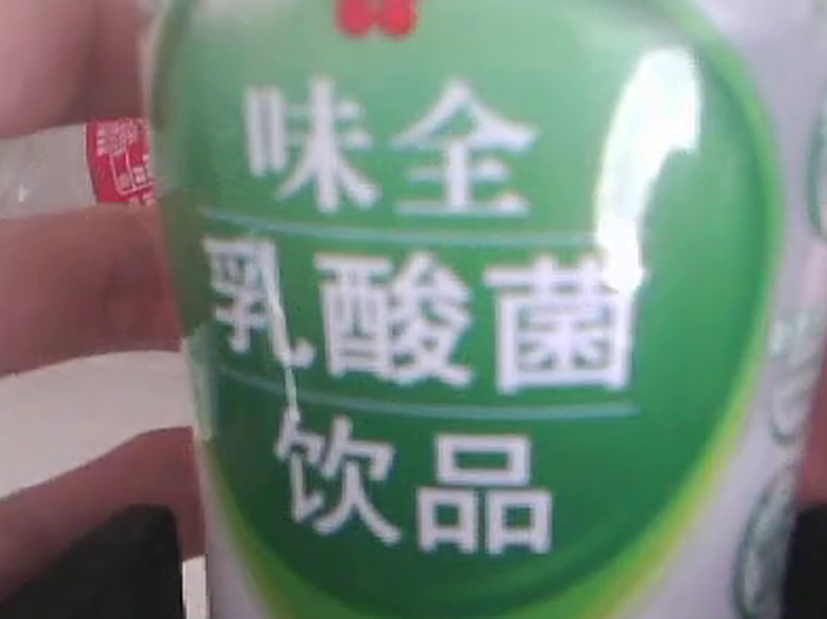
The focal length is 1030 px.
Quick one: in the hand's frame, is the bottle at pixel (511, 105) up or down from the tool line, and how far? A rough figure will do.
Up 0.06 m
